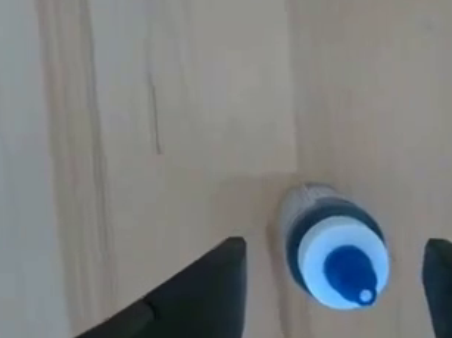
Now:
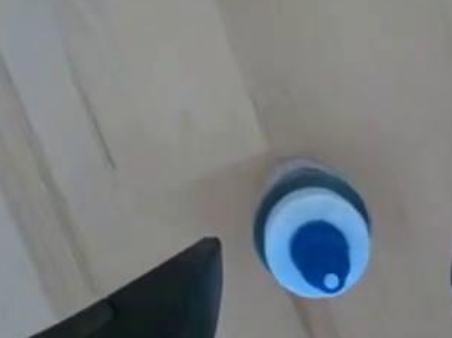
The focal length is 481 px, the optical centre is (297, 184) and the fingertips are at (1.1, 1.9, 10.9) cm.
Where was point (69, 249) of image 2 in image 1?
[98, 220]
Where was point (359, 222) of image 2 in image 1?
[384, 254]
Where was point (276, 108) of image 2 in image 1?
[315, 136]
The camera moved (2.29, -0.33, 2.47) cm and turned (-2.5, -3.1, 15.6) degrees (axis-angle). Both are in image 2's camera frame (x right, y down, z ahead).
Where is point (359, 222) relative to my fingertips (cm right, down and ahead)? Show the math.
In image 1: (384, 254)
Lens distortion: small
Corrected for the turn = (384, 254) rotated by (2.5, 3.1, -15.6) degrees = (423, 204)
Shift in x = 423 - 359 = 64 px
Pixels from centre = 423 - 297 = 126 px
Depth = (focal length * move right - pixels from centre * move ahead) / shift = (481 * 2.29 - 126 * 2.47) / 64 = (1101.49 - 311.22) / 64 = 790.27 / 64 = 12.3 cm
Right of the camera = (x - centre x) * depth / focal length = (359 - 297) * 12.3 / 481 = 1.6 cm
Down from the camera = (y - centre y) * depth / focal length = (222 - 184) * 12.3 / 481 = 1.0 cm
Offset = (right, down, depth) - fingertips = (1.6, 1.0, 12.3) - (1.1, 1.9, 10.9) = (0.5, -0.9, 1.4) cm
Between the fingers? no
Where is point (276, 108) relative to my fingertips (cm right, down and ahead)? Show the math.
In image 1: (315, 136)
Lens distortion: small
Corrected for the turn = (315, 136) rotated by (2.5, 3.1, -15.6) degrees = (324, 108)
Shift in x = 324 - 276 = 48 px
Pixels from centre = 324 - 297 = 27 px
Depth = (focal length * move right - pixels from centre * move ahead) / shift = (481 * 2.29 - 27 * 2.47) / 48 = (1101.49 - 66.69) / 48 = 1034.8 / 48 = 21.6 cm
Right of the camera = (x - centre x) * depth / focal length = (276 - 297) * 21.6 / 481 = -0.9 cm
Down from the camera = (y - centre y) * depth / focal length = (108 - 184) * 21.6 / 481 = -3.4 cm
Offset = (right, down, depth) - fingertips = (-0.9, -3.4, 21.6) - (1.1, 1.9, 10.9) = (-2.0, -5.3, 10.7) cm
Between the fingers? no
